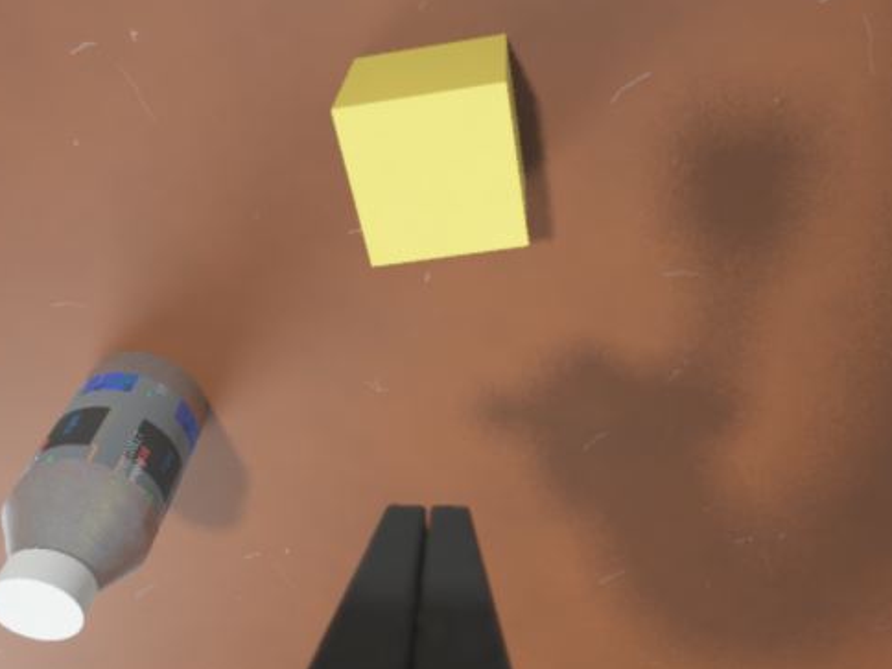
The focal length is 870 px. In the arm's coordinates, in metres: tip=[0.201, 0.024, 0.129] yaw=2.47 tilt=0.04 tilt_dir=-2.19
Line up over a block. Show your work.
Block: at (434, 150)
Where the gripper would land: (461, 184)
Gap right in the image ≈ -0.008 m
Gap up in the image ≈ 0.010 m
Image right, in the arm's axes = (cos(yaw), sin(yaw)) = (cos(2.47), sin(2.47)) = (-0.783, 0.622)
Image up, in the arm's axes = (-sin(yaw), cos(yaw)) = (-0.622, -0.783)
Move = gap right × image right + gap up × image up = -0.008 × (-0.783, 0.622) + 0.010 × (-0.622, -0.783) = (0.000, -0.013) m
New position = tip + move = (0.201, 0.024) + (0.000, -0.013) = (0.201, 0.011) m
Distance to move = √(0.000² + (-0.013)²) = 0.013 m
Lined up before the move (within 0.02 m)? 0.013 < 0.02, so yes
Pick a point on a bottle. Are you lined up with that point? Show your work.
Bottle: at (96, 492)
Where the gripper would land: (461, 184)
Gap right in the image ≈ -0.122 m
Gap up in the image ≈ -0.098 m
Image right, in the arm's axes = (cos(yaw), sin(yaw)) = (cos(2.47), sin(2.47)) = (-0.783, 0.622)
Image up, in the arm's axes = (-sin(yaw), cos(yaw)) = (-0.622, -0.783)
Move = gap right × image right + gap up × image up = -0.122 × (-0.783, 0.622) + (-0.098) × (-0.622, -0.783) = (0.156, 0.001) m
New position = tip + move = (0.201, 0.024) + (0.156, 0.001) = (0.357, 0.025) m
Distance to move = √(0.156² + 0.001²) = 0.156 m
Lined up (within 0.02 m)? 0.156 ≥ 0.02, so no
